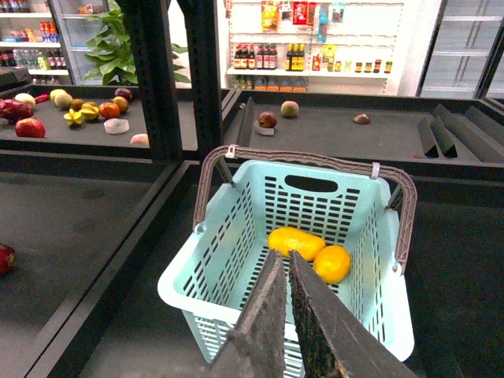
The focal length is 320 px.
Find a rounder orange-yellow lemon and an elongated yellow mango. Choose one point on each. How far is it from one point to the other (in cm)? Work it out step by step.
Rounder orange-yellow lemon: pixel (332, 264), depth ≈ 59.2 cm
Elongated yellow mango: pixel (295, 241), depth ≈ 64.0 cm
Difference in the image plane ≈ 7.3 cm
Depth difference = 64.0 − 59.2 = 4.8 cm
Straight-line distance = √(difference in the image plane² + depth difference²) = √(7.3² + 4.8²) = 8.7 cm
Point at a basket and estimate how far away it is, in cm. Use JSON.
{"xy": [171, 284], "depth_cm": 37.8}
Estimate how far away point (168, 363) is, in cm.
48.4
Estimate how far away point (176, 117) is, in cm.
90.5
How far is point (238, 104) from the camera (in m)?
1.620
